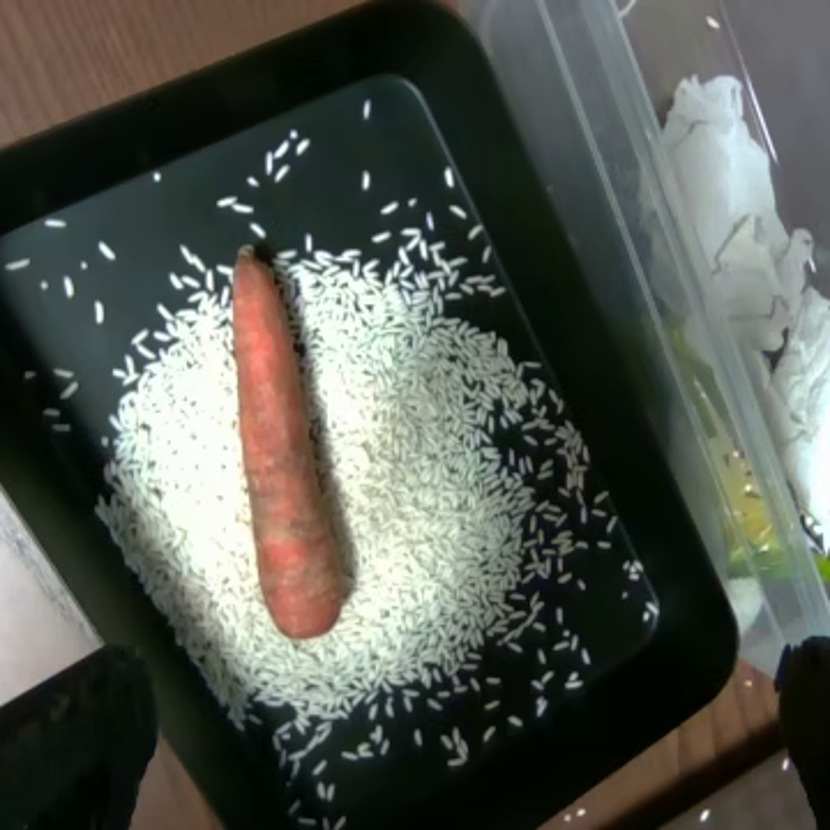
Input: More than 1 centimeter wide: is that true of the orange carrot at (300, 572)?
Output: Yes
